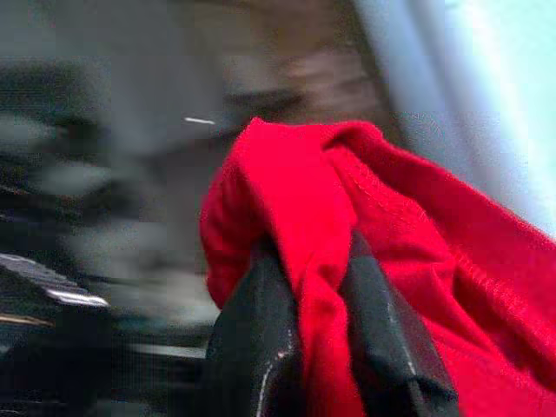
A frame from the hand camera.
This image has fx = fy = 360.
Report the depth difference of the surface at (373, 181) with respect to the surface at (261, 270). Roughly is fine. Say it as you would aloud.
Four centimetres.
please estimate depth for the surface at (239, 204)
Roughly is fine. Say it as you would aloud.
Eight centimetres.
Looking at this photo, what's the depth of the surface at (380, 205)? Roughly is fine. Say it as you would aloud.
Ten centimetres.
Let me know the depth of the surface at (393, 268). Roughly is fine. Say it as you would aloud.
Nine centimetres.
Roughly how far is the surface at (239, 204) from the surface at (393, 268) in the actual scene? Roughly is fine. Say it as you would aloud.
Four centimetres.
